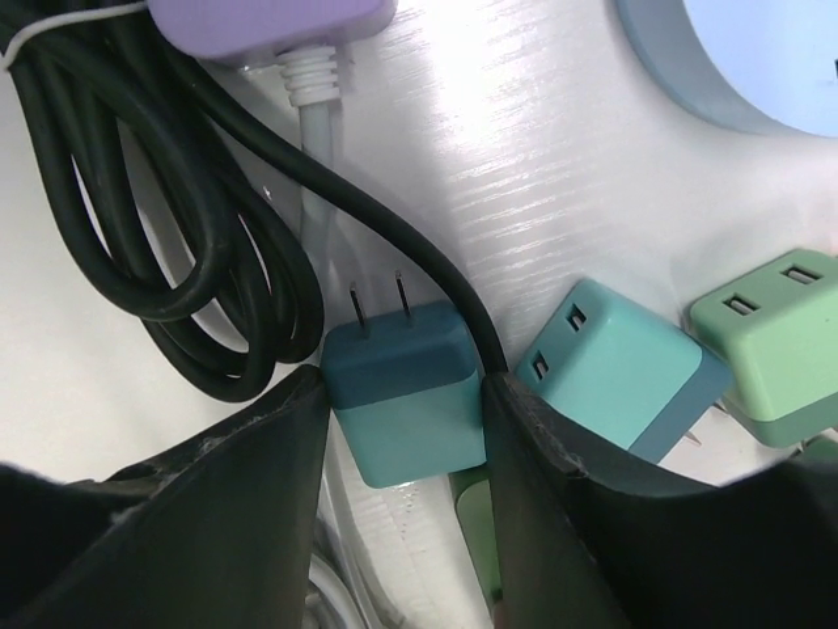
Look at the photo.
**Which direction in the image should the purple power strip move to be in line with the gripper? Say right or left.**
right

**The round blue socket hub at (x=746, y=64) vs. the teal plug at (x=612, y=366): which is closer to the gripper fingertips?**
the teal plug

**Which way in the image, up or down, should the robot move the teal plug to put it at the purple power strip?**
up

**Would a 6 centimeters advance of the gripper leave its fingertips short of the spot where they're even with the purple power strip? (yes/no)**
no

